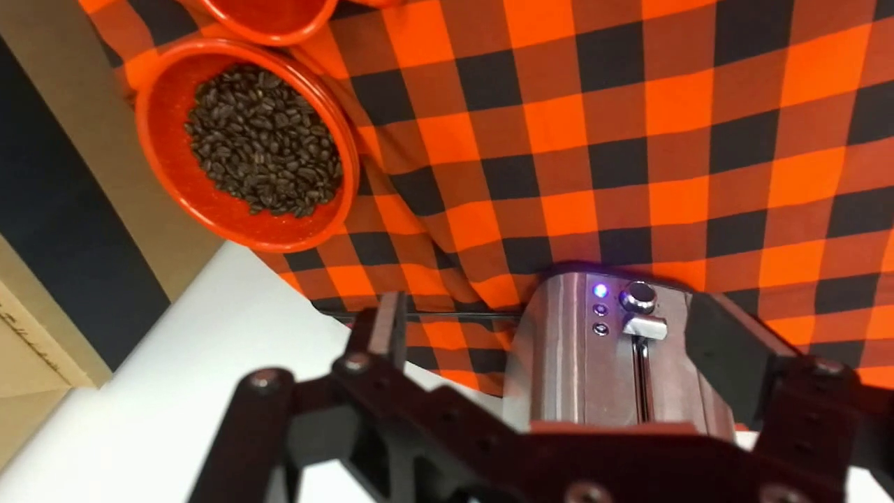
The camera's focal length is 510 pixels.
Q1. how wide would u say the round red bowl at [165, 143] is
Use m. Digits only.
A1. 0.164

Q2. What is the distance between the camera and the round red bowl at [165, 143]? Use m. Digits only.
A2. 0.392

